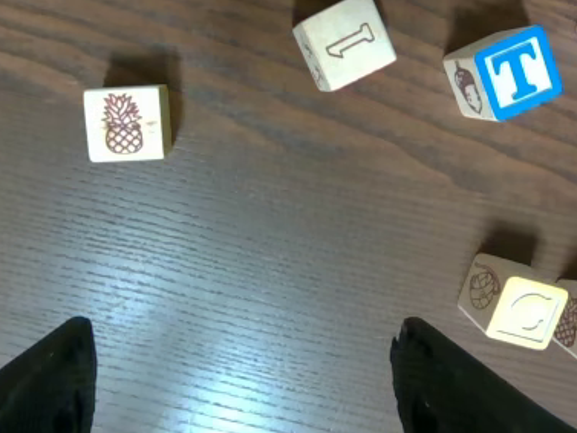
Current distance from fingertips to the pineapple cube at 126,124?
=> around 12.4 centimetres
